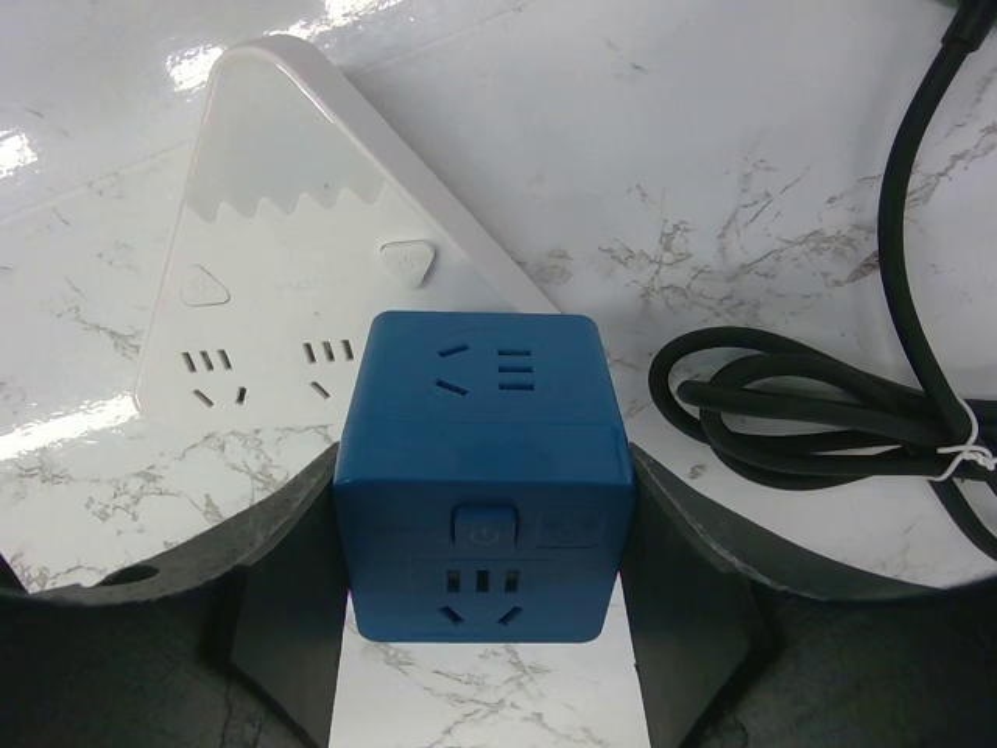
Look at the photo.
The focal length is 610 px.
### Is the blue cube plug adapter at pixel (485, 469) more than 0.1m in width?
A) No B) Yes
A

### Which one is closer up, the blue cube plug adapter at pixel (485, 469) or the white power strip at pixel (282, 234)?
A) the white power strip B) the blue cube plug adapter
B

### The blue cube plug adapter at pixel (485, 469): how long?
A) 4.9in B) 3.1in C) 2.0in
B

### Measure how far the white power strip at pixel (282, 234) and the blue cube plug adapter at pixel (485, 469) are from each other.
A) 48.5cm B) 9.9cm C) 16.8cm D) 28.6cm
B

